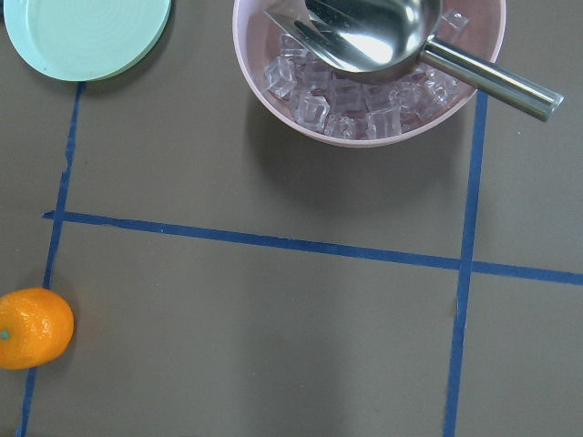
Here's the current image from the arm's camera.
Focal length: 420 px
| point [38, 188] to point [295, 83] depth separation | 77mm |
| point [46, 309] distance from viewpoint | 384mm |
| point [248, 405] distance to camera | 393mm |
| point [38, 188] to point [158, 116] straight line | 148mm |
